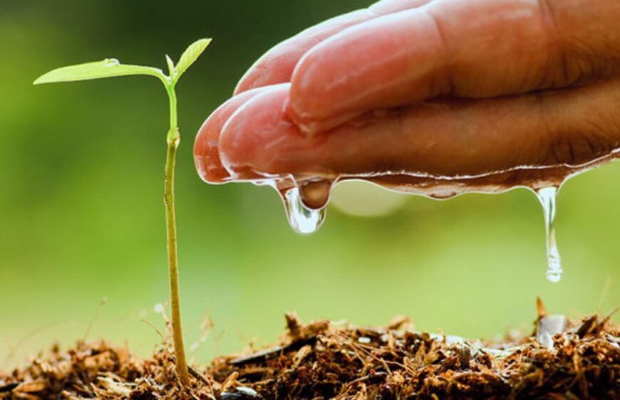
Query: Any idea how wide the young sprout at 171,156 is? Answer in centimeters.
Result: 2.9 centimeters
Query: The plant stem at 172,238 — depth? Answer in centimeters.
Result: 22.8 centimeters
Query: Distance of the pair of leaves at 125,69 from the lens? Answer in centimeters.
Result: 22.2 centimeters
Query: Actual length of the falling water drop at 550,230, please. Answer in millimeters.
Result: 21 millimeters
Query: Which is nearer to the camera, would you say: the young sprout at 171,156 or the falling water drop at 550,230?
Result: the young sprout
